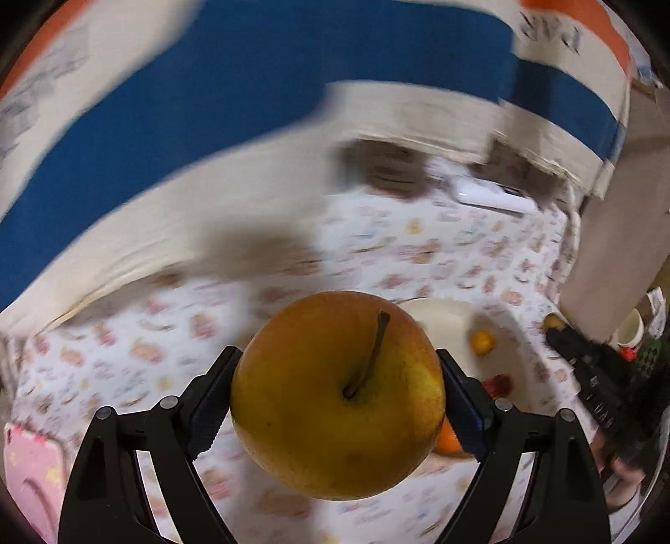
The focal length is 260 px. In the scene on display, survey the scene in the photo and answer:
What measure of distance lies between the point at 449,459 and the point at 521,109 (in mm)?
367

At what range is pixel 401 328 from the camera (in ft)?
0.288

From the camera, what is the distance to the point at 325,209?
20.3cm

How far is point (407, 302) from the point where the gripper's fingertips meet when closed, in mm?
182

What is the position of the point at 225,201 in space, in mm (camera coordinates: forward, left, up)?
(88, 41, 30)

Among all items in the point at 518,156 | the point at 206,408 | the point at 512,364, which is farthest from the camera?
the point at 518,156

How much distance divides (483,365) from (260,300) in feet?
0.864

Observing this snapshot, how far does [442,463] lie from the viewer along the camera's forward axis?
178 mm

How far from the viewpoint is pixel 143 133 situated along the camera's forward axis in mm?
79

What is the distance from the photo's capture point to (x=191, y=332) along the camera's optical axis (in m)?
0.242

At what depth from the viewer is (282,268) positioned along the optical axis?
23.2 centimetres

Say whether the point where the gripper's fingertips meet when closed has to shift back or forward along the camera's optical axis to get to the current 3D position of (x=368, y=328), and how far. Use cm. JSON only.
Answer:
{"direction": "back", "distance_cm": 4.7}

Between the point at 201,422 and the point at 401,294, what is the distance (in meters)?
0.272

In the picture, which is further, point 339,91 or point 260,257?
point 260,257

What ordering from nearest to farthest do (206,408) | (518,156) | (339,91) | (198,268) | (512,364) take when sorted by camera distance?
(206,408) → (339,91) → (198,268) → (512,364) → (518,156)

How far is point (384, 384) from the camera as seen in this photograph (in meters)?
0.075

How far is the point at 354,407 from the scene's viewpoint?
70 millimetres

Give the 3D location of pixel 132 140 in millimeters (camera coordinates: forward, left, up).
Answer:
(80, 94, 65)

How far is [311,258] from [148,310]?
0.593 ft

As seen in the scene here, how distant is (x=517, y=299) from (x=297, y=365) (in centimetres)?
42.8

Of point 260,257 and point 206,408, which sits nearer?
point 206,408

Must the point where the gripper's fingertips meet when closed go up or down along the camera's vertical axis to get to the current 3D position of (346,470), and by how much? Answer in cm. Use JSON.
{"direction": "down", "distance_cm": 2.4}

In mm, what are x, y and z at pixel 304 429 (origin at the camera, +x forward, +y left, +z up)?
(67, 9, -45)

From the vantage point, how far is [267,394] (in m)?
0.073

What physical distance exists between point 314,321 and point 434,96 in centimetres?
14.4

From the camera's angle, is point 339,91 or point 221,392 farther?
point 339,91

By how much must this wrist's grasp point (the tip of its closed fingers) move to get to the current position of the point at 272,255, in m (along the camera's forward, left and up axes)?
(0.087, 0.053, 0.055)
